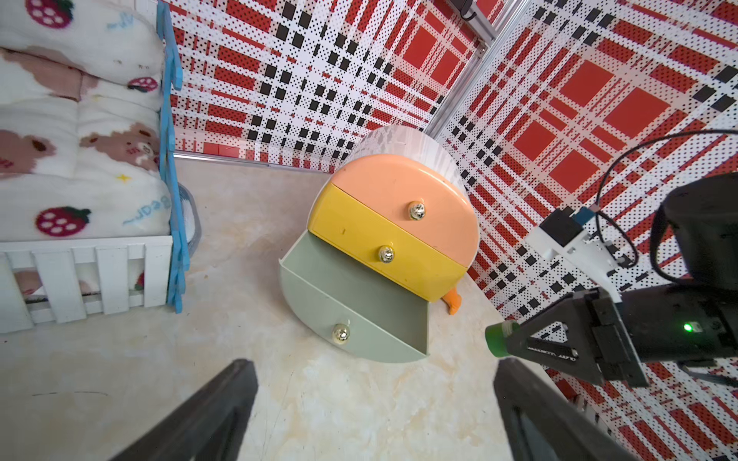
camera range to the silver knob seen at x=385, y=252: 34.8 cm
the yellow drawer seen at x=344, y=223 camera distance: 34.9 cm
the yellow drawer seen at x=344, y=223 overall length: 22.4 cm
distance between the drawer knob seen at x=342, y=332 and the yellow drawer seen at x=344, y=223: 13.0 cm
